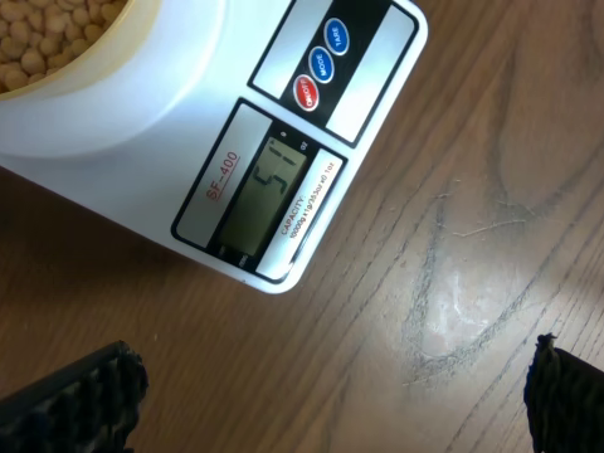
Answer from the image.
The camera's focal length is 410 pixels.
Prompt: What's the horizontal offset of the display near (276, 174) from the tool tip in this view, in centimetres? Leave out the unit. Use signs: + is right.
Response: -2.8

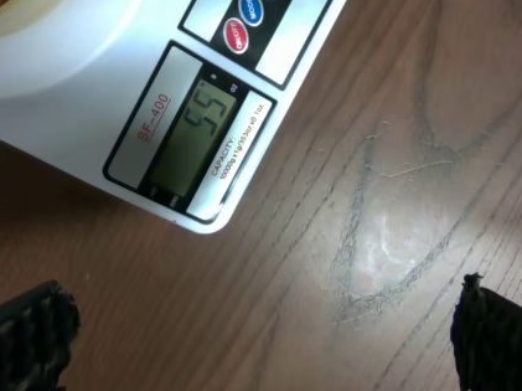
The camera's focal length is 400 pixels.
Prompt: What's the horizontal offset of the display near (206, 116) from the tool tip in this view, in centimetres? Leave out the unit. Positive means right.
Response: -2.8

